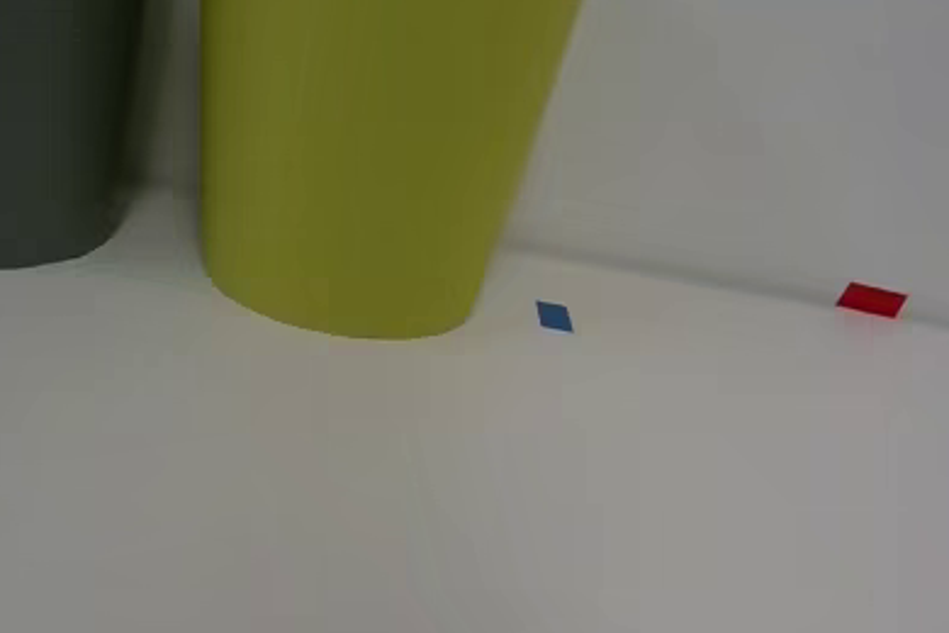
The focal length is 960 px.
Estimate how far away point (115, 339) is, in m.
0.446
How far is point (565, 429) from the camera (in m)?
0.448
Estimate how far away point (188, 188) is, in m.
0.631
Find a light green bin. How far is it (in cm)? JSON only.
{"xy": [380, 40], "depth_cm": 40.6}
